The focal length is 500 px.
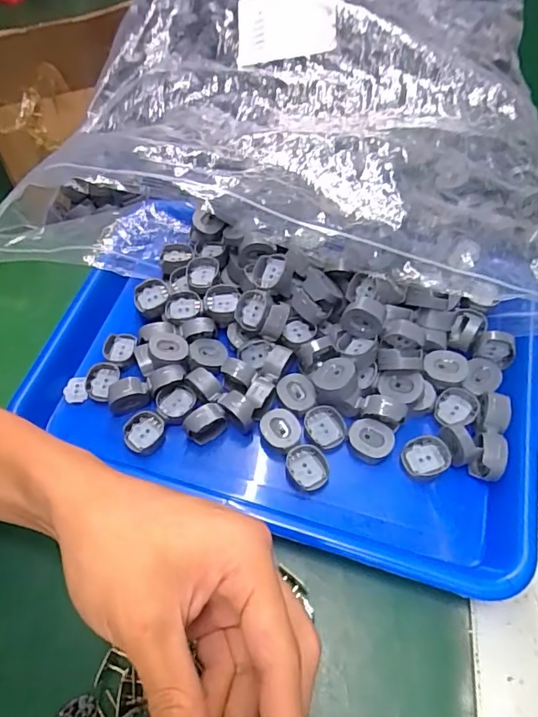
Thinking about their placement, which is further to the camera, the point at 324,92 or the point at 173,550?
the point at 324,92

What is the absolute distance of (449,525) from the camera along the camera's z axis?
0.31 metres

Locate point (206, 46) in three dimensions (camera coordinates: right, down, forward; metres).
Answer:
(-0.072, -0.346, 0.564)

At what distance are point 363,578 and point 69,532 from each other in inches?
7.17

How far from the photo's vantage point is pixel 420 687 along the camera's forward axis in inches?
10.55

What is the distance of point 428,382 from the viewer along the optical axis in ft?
1.14

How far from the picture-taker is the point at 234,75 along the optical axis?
50.0 centimetres

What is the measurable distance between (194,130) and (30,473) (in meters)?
0.33

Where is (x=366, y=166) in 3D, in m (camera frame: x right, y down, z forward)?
(0.067, -0.135, 0.368)

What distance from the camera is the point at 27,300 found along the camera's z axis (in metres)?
1.36

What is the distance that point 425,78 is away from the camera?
48.3 cm

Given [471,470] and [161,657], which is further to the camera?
[471,470]

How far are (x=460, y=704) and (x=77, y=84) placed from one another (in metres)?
1.36

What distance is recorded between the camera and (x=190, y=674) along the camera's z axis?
0.17 m

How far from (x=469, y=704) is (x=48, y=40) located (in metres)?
1.34

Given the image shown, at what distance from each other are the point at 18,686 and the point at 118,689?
0.192 ft

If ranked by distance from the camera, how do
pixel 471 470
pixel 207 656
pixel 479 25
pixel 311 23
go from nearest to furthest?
pixel 207 656, pixel 471 470, pixel 311 23, pixel 479 25

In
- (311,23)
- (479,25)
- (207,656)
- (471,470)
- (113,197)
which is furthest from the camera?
(479,25)

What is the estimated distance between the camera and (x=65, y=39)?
107.6 centimetres

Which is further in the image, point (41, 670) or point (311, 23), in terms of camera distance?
point (311, 23)

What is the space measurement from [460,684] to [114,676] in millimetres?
186

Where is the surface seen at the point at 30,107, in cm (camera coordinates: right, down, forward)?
(-57.6, -60.1, 117.2)

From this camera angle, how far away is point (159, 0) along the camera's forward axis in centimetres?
55.8
